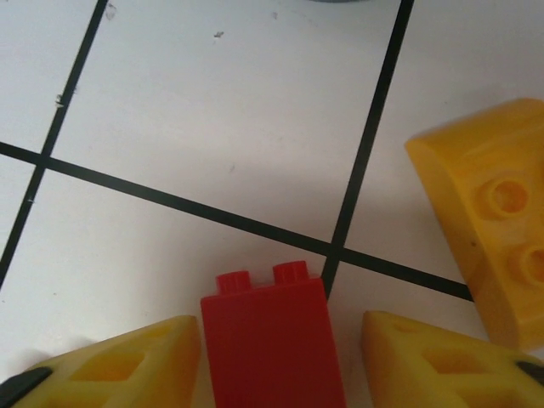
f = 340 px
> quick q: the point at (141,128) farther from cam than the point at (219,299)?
yes
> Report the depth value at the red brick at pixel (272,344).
about 82mm
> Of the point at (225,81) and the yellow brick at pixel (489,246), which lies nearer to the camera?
the yellow brick at pixel (489,246)
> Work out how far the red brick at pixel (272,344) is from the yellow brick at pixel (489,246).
about 56mm
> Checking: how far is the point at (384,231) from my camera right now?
about 98mm
